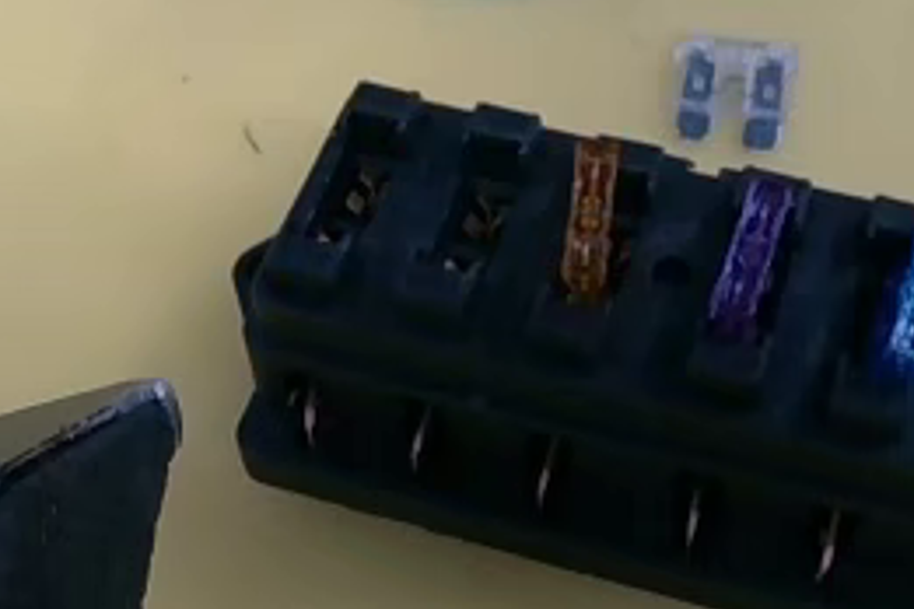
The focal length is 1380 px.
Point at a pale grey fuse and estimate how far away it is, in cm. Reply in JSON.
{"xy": [740, 92], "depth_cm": 19.8}
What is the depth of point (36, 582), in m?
0.075
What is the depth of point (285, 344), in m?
0.149
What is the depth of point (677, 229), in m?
0.152
